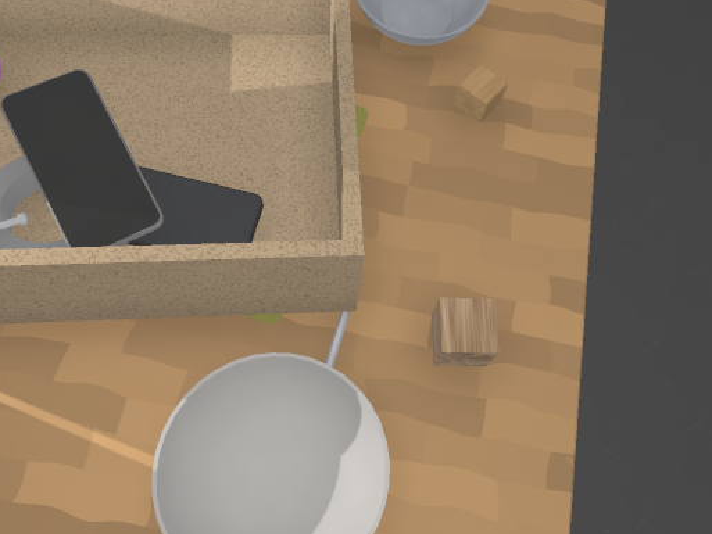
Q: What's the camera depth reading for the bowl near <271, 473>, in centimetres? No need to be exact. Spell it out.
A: Forty-nine centimetres
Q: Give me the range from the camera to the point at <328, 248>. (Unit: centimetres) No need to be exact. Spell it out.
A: Forty-three centimetres
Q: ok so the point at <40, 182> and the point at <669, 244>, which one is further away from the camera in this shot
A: The point at <669, 244>
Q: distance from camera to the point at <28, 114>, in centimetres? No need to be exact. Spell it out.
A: Fifty-one centimetres
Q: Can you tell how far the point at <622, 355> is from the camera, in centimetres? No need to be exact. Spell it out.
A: One hundred twenty-one centimetres
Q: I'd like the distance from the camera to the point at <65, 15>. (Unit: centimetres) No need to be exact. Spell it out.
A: Sixty centimetres
